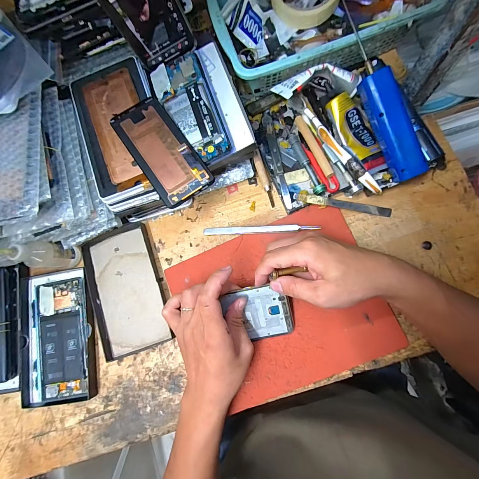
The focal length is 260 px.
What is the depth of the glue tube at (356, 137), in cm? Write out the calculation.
Edges: (340, 93), (377, 171)
True size parallel to the image plane ≈ 11.6 cm
Size in pixels = √((377 − 340)² + (171 − 93)²) = 86 px
Depth = focal length × true size ÷ size in pixels = 260 × 11.6 ÷ 86 = 35.1 cm
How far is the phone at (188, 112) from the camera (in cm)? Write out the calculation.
Edges: (170, 62), (213, 161)
True size parallel to the image plane ≈ 13.7 cm
Size in pixels = √((213 − 170)² + (161 − 62)²) = 108 px
Depth = focal length × true size ÷ size in pixels = 260 × 13.7 ÷ 108 = 33.0 cm
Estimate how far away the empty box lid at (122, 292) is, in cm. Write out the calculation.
Edges: (110, 231), (141, 351)
True size parallel to the image plane ≈ 18.0 cm
Size in pixels = √((141 − 110)² + (351 − 231)²) = 124 px
Depth = focal length × true size ÷ size in pixels = 260 × 18.0 ÷ 124 = 37.7 cm
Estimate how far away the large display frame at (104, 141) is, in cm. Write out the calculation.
Edges: (106, 67), (140, 194)
True size parallel to the image plane ≈ 16.9 cm
Size in pixels = √((140 − 106)² + (194 − 67)²) = 131 px
Depth = focal length × true size ÷ size in pixels = 260 × 16.9 ÷ 131 = 33.5 cm
